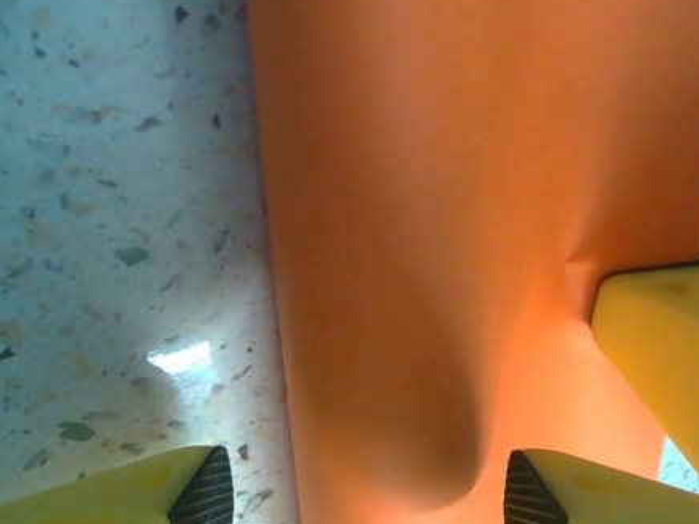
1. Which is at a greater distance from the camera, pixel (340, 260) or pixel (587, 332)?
Pixel (587, 332).
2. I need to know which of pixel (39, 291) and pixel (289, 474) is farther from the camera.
Pixel (289, 474).
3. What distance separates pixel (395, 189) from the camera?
Approximately 3.0 inches.
